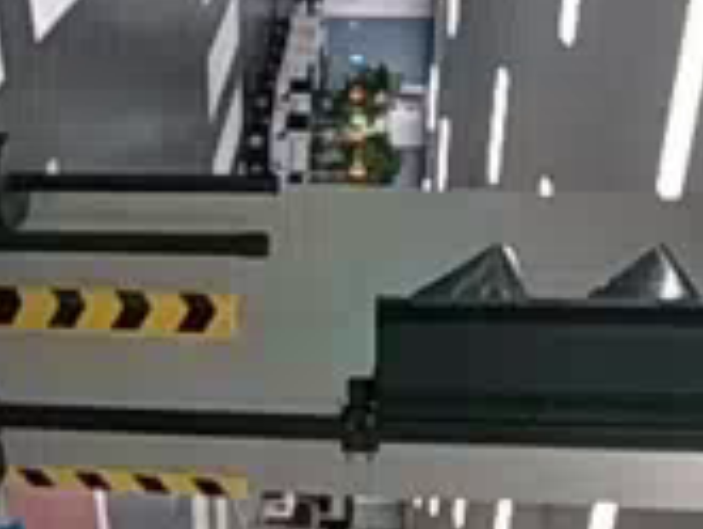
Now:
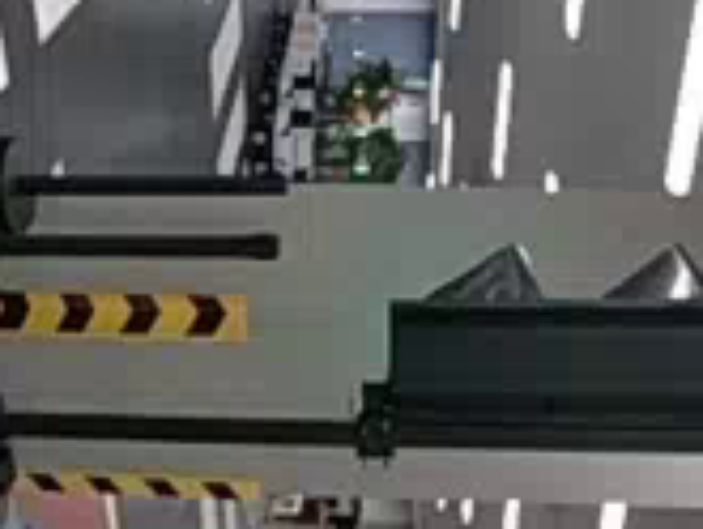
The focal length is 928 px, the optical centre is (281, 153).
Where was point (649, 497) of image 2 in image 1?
[636, 497]
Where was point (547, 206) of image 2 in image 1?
[538, 208]
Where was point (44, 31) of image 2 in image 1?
[41, 30]
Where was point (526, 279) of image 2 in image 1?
[512, 278]
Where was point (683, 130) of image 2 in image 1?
[676, 134]
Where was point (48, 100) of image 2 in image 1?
[45, 98]
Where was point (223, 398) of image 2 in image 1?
[213, 395]
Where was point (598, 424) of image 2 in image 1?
[581, 420]
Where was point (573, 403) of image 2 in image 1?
[556, 399]
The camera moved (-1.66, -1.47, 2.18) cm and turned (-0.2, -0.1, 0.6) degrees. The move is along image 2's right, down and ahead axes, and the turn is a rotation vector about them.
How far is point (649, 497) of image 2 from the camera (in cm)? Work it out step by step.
Match in image 1: (636, 497)
Lens distortion: small
Without the rotation = (636, 497) rotated by (0.2, 0.1, -0.6) degrees = (641, 490)
Parallax in x = 641 - 649 = -8 px, too small to triangulate
Depth: about 270.7 cm
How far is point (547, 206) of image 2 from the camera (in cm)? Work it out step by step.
Match in image 1: (538, 208)
Lens distortion: small
Without the rotation = (538, 208) rotated by (0.2, 0.1, -0.6) degrees = (540, 202)
Parallax in x = 540 - 547 = -7 px, too small to triangulate
Depth: about 312.9 cm
